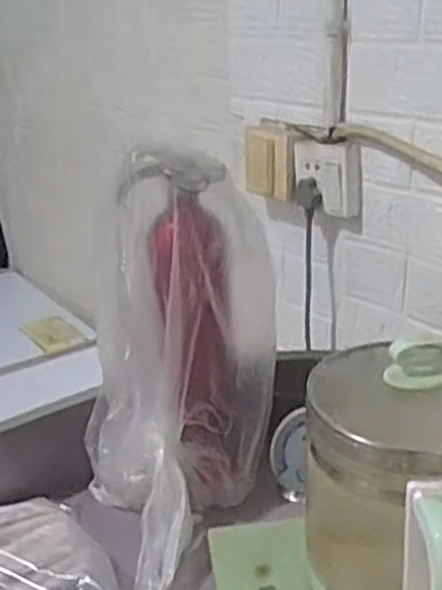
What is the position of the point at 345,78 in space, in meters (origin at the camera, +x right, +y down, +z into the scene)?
(0.137, -0.236, 0.849)

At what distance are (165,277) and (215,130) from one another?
1.496 ft

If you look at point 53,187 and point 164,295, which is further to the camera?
point 53,187

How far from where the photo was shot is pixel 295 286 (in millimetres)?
1021

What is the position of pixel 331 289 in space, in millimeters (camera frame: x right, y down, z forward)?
(142, -6, 975)

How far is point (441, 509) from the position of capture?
45.1cm

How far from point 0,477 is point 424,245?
52.0cm

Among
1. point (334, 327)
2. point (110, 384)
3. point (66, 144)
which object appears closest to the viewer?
point (110, 384)

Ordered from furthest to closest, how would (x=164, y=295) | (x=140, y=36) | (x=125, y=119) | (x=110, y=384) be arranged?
(x=125, y=119)
(x=140, y=36)
(x=110, y=384)
(x=164, y=295)

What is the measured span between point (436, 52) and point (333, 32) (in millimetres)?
127

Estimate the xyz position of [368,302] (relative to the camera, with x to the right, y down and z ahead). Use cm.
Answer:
(18.5, 1.1, 94.4)

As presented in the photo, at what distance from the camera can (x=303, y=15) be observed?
868 mm

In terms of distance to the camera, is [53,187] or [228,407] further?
[53,187]

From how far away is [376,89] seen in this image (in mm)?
824

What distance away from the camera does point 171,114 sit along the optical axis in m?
1.12

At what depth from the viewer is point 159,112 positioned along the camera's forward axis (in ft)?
3.79

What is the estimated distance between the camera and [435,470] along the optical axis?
485 millimetres

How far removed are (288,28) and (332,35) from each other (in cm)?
8.3

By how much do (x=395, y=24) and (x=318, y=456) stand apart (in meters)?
0.47

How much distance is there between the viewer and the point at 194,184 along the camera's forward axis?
0.65 metres

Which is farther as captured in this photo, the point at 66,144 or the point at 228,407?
the point at 66,144

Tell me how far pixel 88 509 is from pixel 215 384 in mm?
200

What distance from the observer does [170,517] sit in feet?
2.15
